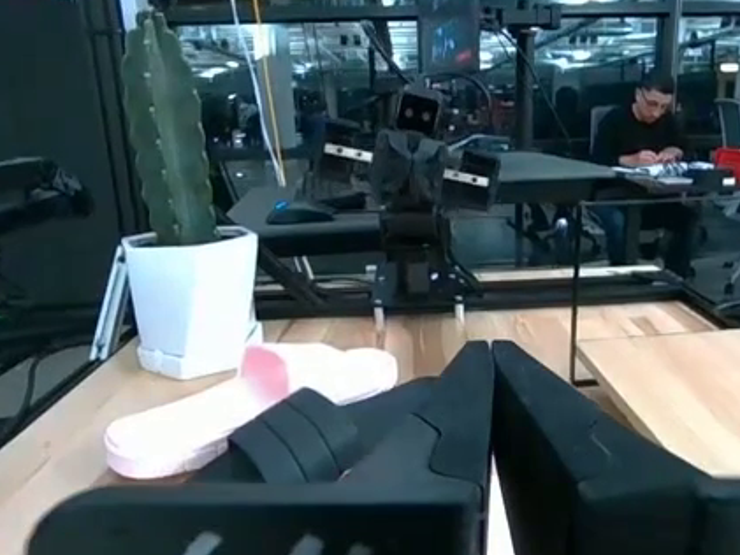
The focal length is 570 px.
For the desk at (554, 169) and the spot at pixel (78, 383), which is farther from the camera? The desk at (554, 169)
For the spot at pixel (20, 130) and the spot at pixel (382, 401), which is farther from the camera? The spot at pixel (20, 130)
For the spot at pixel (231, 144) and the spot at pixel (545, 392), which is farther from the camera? The spot at pixel (231, 144)
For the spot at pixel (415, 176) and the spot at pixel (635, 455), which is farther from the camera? The spot at pixel (415, 176)
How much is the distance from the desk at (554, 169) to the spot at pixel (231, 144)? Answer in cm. 314.5 cm
